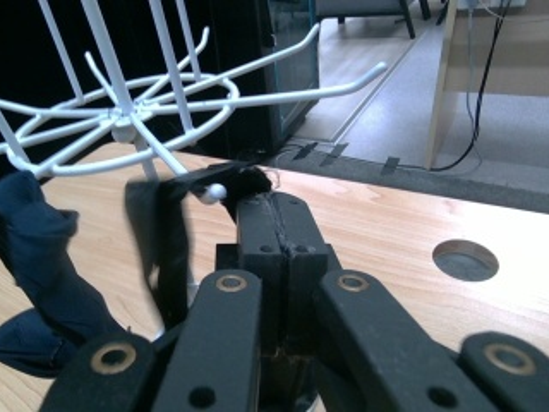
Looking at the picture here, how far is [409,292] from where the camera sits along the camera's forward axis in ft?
1.030

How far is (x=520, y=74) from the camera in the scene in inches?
48.71

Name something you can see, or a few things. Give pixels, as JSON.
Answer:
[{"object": "ball-tipped hook", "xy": [217, 193]}]

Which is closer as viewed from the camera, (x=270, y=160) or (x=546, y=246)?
(x=546, y=246)

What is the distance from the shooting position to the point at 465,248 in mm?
349

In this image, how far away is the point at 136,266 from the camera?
0.367m

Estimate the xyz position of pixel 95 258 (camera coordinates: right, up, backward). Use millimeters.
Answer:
(-193, -56, -383)

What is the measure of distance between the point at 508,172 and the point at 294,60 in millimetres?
1009

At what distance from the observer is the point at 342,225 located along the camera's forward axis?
38.6 cm

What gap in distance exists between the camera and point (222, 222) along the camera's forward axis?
0.412 meters

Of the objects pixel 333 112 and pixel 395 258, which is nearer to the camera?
pixel 395 258

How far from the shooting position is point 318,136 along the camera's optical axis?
6.304 ft

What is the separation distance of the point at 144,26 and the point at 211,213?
115.9 centimetres

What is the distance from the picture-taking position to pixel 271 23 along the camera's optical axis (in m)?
1.416

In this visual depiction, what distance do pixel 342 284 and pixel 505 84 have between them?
145.9 cm

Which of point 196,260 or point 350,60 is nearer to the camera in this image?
point 196,260

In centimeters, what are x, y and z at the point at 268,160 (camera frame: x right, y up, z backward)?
(-3.3, 22.0, -180.6)

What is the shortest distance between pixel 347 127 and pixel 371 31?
5.701 feet
